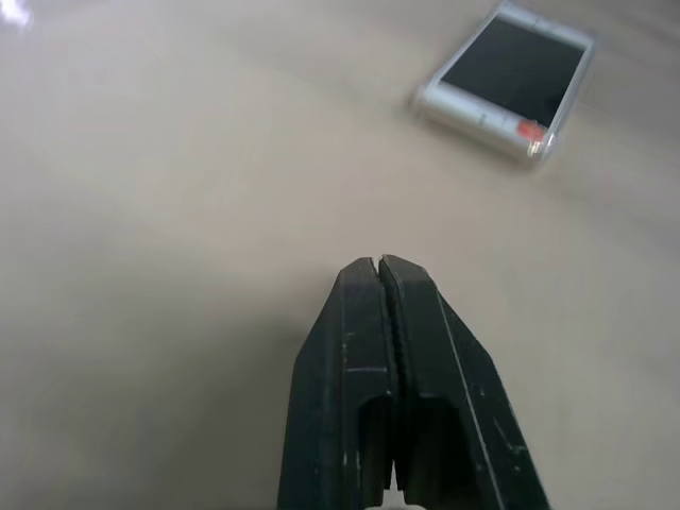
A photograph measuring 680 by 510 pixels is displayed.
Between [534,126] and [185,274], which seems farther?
[534,126]

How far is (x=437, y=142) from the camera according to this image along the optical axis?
0.520 ft

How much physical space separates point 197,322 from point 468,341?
0.209 feet

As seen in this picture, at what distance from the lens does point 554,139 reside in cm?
16.1

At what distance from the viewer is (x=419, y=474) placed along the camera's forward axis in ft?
0.208

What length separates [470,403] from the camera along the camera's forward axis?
57 millimetres

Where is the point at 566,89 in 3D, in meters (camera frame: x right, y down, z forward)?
(0.099, -0.073, 0.181)

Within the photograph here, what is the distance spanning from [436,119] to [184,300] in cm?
11.8

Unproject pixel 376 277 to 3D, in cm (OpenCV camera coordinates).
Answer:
(0.7, 0.4, 7.8)

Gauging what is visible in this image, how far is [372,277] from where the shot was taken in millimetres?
78

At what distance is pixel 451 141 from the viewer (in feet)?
0.525

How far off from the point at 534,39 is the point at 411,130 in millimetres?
99

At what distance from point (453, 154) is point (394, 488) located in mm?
118

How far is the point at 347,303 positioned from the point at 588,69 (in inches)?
7.93

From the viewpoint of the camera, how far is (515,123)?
0.161 metres

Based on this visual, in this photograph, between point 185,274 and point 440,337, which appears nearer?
point 440,337

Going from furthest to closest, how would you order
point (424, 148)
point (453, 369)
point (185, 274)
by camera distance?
point (424, 148) > point (185, 274) > point (453, 369)

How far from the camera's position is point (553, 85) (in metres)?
0.181

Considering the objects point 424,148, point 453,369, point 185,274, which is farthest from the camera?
point 424,148

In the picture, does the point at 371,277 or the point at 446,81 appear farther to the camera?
the point at 446,81

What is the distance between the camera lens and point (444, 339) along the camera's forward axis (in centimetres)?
6.5

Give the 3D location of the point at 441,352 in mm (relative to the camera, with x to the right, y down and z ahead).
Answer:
(15, 14, 63)
